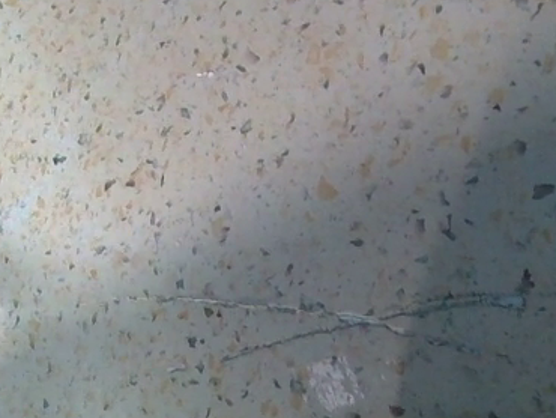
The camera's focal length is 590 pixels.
**What distance is the point at column 275, row 305 from the camera at?
A: 3.7 cm
B: 2.0 cm
C: 12.3 cm
D: 6.8 cm**
C

**Determine the distance from the point at column 478, row 148 to the point at column 275, row 305.
A: 8.8 cm
B: 5.2 cm**
B

**How far is the point at column 492, row 87 from me, looking through this camera?
A: 20.2 cm
B: 10.3 cm
C: 39.5 cm**
B

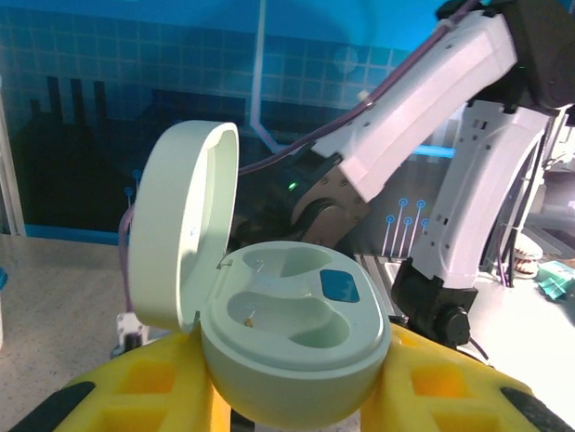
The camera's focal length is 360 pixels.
**What distance is the point at column 165, row 58 from the camera at?
A: 41.5 cm
B: 63.8 cm
C: 98.2 cm**
B

**Determine the distance from the point at column 461, row 267 to the point at column 97, row 93.
A: 13.5 cm
B: 39.3 cm
C: 66.9 cm
D: 23.1 cm**
C

**How far is the point at column 97, row 93 from me, looking through this camera?
A: 100.8 cm
B: 66.4 cm
C: 43.8 cm
D: 152.8 cm**
B

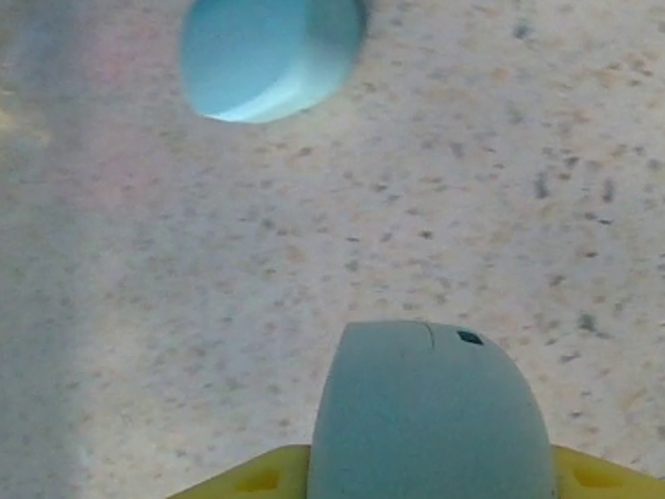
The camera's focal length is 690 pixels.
**What distance is the point at column 147, row 344 from the camera at?
A: 28.0 cm
B: 59.3 cm**
A

**Determine the distance from the point at column 194, row 226 to the point at column 411, row 150.
A: 21.4 cm
B: 10.4 cm
C: 44.2 cm**
B

**How far is the point at column 503, row 364 from me, looking through this camera?
A: 2.8 cm
B: 5.0 cm
C: 1.6 cm
D: 8.8 cm**
D

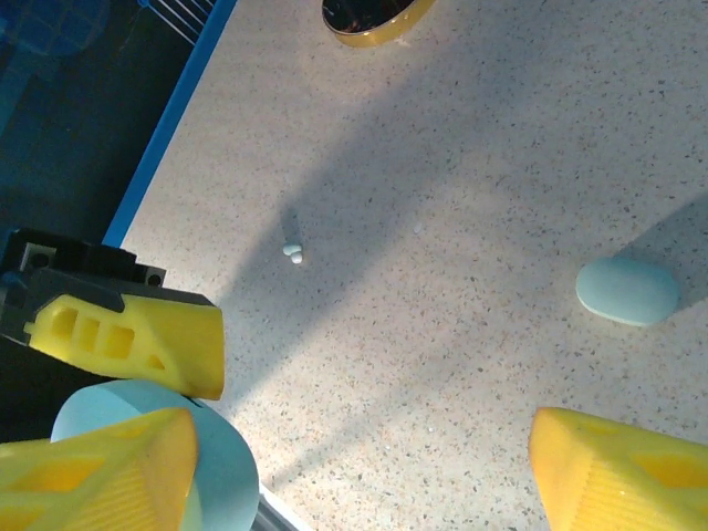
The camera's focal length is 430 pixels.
**What distance is the point at column 611, row 137 from the camera at?
A: 78.3 cm
B: 33.7 cm
C: 51.4 cm**
B

**Determine the distance from the point at column 249, row 420 to the point at column 206, row 357.
A: 69.6 cm
B: 34.2 cm**
B

**How far is the point at column 543, row 381 from me, looking through this camera?
A: 18.9 cm
B: 31.5 cm**
B

